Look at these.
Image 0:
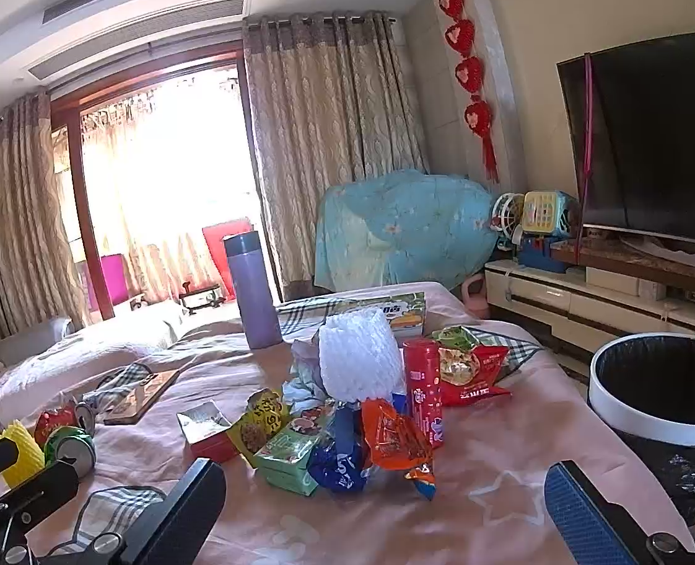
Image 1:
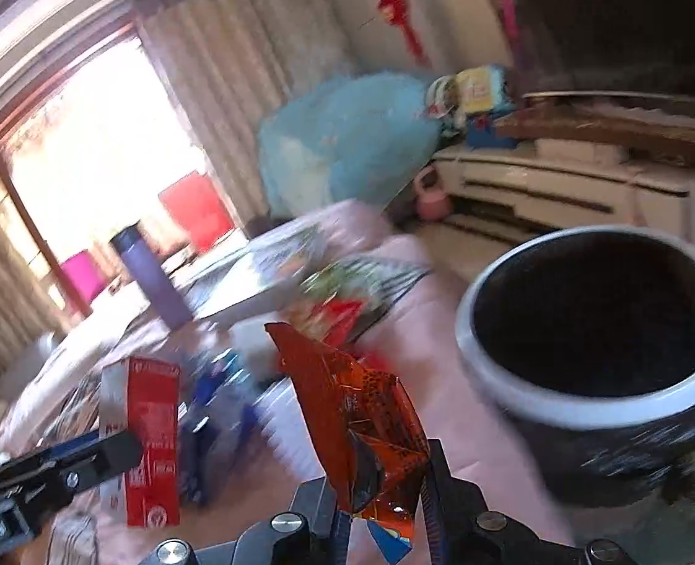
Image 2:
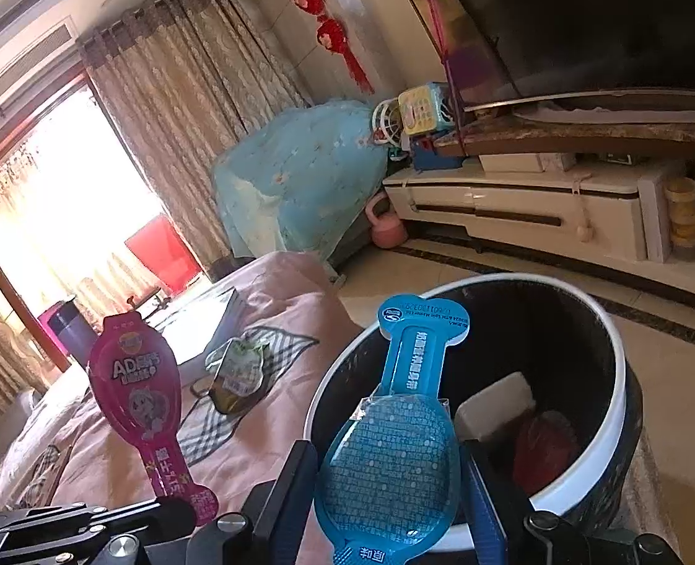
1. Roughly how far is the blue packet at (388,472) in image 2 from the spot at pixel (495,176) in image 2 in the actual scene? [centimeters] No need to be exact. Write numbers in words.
one hundred twelve centimetres
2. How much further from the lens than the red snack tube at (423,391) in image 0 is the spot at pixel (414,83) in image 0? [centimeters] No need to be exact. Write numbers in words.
two hundred twenty-one centimetres
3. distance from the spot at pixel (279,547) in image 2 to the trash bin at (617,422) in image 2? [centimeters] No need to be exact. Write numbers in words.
fifteen centimetres
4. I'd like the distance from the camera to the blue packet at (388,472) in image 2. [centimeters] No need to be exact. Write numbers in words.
ten centimetres
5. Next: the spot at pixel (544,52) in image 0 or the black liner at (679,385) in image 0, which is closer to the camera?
the black liner at (679,385) in image 0
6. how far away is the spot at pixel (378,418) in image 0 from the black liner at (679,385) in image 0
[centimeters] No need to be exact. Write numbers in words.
thirty-six centimetres
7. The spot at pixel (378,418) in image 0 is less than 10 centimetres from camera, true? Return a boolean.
false
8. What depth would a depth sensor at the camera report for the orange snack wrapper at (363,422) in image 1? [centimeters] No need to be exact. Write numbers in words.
ten centimetres
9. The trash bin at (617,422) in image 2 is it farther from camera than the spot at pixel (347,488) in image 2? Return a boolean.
true
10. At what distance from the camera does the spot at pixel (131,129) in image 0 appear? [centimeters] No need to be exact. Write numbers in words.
two hundred sixty-eight centimetres
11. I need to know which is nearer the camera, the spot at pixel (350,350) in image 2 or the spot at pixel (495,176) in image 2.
the spot at pixel (350,350) in image 2
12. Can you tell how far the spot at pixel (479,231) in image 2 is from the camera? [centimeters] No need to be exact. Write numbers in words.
one hundred twenty-five centimetres
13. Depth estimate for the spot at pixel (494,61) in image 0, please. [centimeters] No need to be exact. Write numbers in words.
one hundred sixty-three centimetres
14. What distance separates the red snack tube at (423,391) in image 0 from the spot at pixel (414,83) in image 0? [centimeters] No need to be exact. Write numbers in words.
two hundred seventy-three centimetres
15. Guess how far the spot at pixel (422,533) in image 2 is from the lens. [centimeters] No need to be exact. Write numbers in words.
nine centimetres
